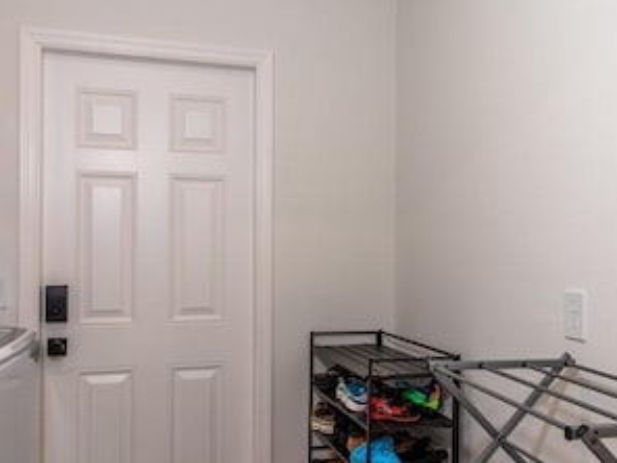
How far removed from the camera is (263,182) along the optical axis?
231cm

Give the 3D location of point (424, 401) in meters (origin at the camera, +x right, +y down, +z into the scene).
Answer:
(0.37, 0.54, 1.78)

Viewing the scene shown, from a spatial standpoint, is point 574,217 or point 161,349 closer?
point 574,217

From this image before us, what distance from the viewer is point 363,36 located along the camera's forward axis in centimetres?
244

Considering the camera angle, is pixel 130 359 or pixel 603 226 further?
pixel 130 359

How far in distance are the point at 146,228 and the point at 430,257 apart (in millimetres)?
1093

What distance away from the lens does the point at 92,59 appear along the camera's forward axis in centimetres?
223

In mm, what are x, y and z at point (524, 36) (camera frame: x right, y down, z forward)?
(601, -537, 1584)

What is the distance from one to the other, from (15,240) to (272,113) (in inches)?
41.9

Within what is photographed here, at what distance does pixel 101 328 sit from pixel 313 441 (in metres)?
0.95

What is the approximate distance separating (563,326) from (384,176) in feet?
3.89

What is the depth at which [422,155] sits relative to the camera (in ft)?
7.17

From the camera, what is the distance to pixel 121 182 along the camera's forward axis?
2237 mm

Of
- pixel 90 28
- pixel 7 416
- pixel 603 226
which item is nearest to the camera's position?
pixel 603 226

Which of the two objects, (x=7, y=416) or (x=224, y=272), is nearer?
(x=7, y=416)

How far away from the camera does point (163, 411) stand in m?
2.23

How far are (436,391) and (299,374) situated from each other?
2.16ft

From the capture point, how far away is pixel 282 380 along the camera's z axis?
2284 mm

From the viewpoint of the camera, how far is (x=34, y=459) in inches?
75.3

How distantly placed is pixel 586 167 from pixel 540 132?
203mm

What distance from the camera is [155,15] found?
7.39 feet

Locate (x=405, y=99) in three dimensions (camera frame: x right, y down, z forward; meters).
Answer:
(0.40, -0.54, 2.35)

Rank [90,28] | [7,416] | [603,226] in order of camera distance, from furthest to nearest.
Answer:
[90,28], [7,416], [603,226]
